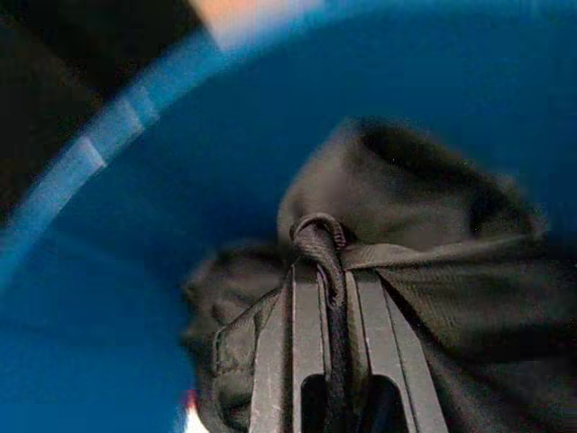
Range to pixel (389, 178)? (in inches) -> 4.5
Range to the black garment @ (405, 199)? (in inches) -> 4.4
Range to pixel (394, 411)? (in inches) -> 2.6
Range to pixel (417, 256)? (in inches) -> 3.8
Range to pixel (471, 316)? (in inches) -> 3.8
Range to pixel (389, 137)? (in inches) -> 4.5
